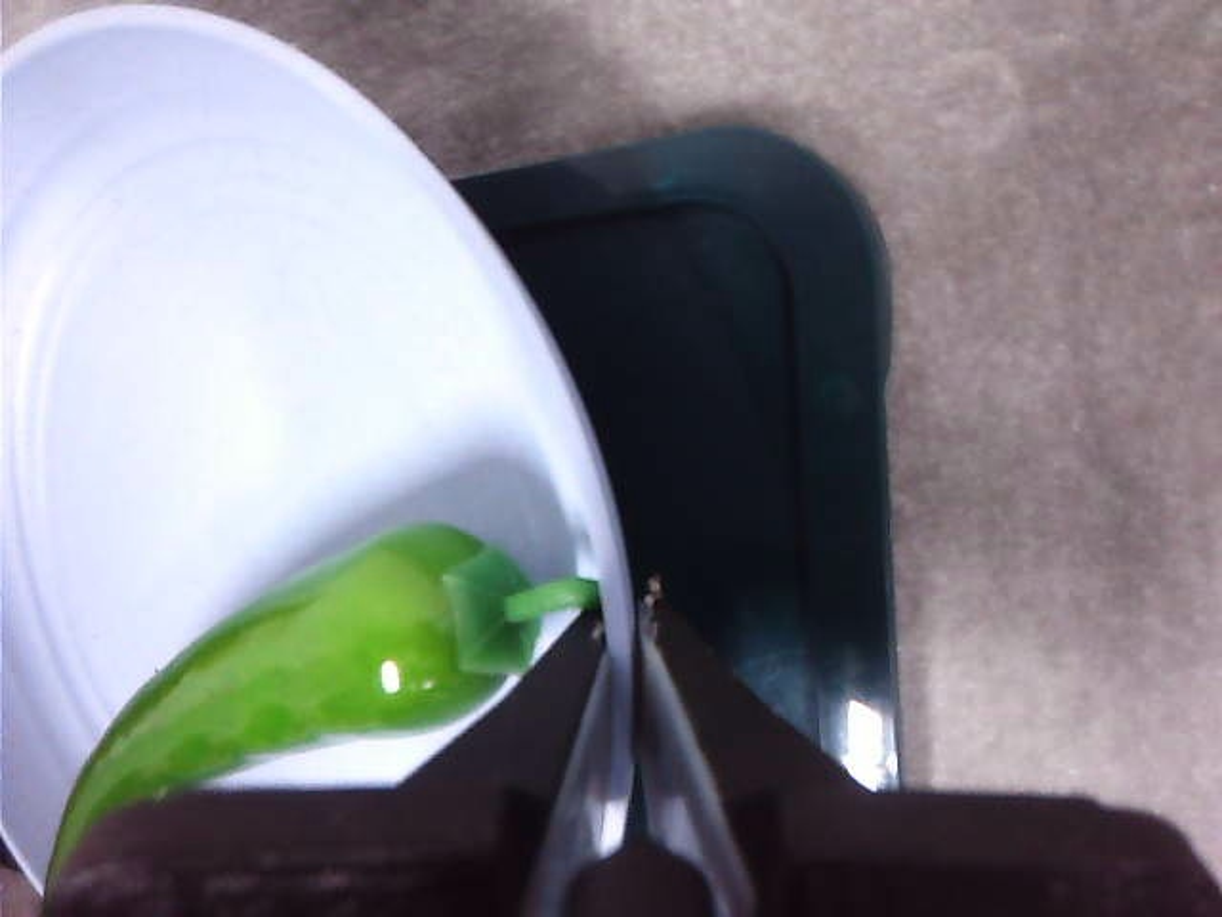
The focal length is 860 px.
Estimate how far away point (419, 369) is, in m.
0.144
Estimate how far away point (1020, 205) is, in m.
0.122
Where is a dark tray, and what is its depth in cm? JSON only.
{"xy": [701, 268], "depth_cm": 13.9}
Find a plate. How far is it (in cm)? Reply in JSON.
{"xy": [277, 354], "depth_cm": 15.9}
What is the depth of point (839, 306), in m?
0.128
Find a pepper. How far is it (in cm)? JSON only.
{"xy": [396, 635], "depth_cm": 13.0}
